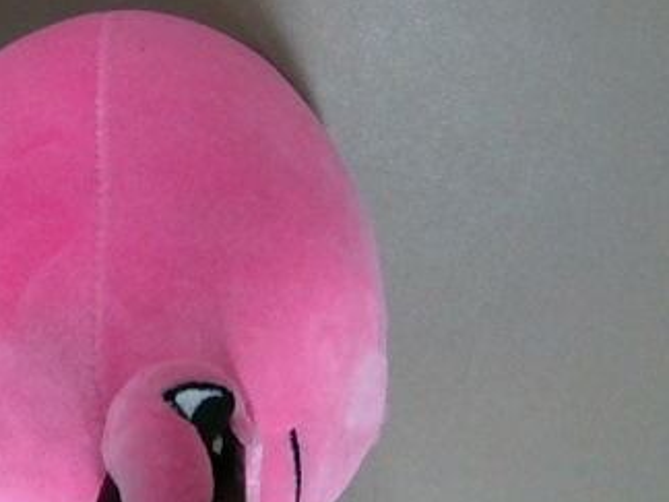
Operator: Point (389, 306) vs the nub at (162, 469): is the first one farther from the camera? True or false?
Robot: True
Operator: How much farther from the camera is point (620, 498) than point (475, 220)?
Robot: Approximately 6.6 cm
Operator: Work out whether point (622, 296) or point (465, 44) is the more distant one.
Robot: Point (622, 296)
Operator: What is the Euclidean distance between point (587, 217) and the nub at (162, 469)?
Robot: Approximately 20.7 cm
